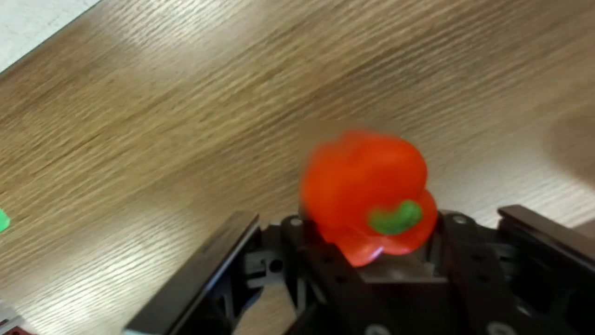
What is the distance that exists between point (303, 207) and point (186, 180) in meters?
0.116

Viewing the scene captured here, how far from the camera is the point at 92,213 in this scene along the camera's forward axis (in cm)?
23.8

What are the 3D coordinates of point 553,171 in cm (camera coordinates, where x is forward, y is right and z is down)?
(22.2, 16.5, 0.2)

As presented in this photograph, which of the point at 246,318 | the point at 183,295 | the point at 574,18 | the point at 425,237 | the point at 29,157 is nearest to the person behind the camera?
the point at 183,295

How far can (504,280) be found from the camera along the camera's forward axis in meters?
0.089

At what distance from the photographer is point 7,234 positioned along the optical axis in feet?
0.802

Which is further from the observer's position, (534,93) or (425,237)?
(534,93)

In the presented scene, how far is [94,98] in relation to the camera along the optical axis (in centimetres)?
21.0

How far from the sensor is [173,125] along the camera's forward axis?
0.215m

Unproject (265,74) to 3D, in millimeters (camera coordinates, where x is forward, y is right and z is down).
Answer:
(203, -20, -57)

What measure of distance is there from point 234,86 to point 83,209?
13.9 centimetres

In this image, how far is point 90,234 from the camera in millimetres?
244

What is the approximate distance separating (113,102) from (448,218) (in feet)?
0.653

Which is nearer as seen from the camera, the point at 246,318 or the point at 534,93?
the point at 534,93

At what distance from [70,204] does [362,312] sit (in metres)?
0.236

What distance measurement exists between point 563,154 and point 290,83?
0.179 m

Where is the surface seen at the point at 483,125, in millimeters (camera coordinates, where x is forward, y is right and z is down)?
(212, 114, -27)

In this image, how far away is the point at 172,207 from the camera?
0.235 m

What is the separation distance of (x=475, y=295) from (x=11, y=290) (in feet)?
1.058

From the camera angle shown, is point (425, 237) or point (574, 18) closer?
point (425, 237)

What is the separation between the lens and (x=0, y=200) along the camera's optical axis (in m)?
0.235

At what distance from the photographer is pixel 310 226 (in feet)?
0.419

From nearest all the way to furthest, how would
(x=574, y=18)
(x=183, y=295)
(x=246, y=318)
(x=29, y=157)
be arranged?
1. (x=183, y=295)
2. (x=574, y=18)
3. (x=29, y=157)
4. (x=246, y=318)
